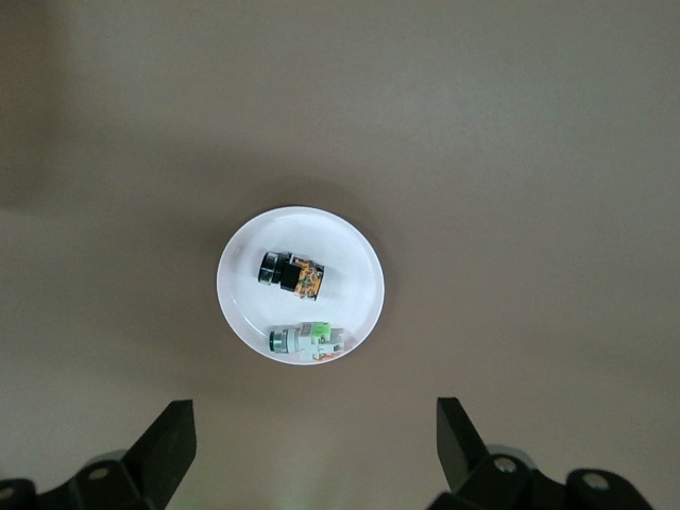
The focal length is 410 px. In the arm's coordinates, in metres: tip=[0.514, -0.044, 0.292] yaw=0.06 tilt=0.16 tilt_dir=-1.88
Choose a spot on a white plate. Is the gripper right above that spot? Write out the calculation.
White plate: at (347, 303)
Spot straight below the gripper: (344, 241)
Offset right in the picture: about 0.003 m
Offset up in the picture: about -0.071 m
Picture right, in the arm's axes = (cos(yaw), sin(yaw)) = (cos(0.06), sin(0.06)) = (0.998, 0.060)
Picture up, in the arm's axes = (-sin(yaw), cos(yaw)) = (-0.060, 0.998)
Move = offset right * picture right + offset up * picture up = 0.003 * (0.998, 0.060) + (-0.071) * (-0.060, 0.998) = (0.007, -0.071) m
New position = tip + move = (0.514, -0.044) + (0.007, -0.071) = (0.521, -0.115) m
Distance to move = sqrt(0.007^2 + (-0.071)^2) = 0.071 m
Lined up (within 0.02 m)? 0.071 >= 0.02, so no
